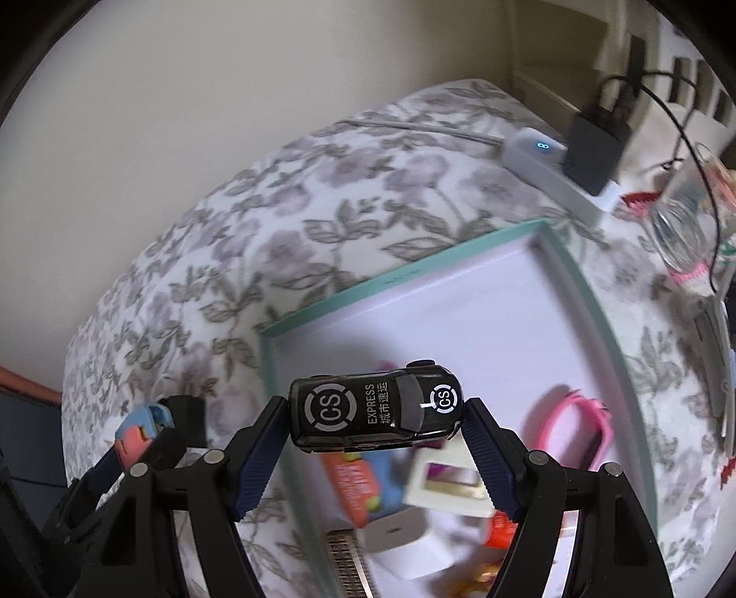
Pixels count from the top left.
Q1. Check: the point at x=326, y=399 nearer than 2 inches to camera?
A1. nope

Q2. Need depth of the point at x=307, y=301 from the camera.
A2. The depth is 9.2 inches.

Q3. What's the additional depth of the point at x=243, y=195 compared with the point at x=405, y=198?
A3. About 3.2 inches further away.

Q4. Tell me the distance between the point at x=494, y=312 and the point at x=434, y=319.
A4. Approximately 1.7 inches.

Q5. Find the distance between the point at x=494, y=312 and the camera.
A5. I'd say 7.2 inches.

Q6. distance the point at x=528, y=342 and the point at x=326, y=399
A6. Around 5.6 inches.

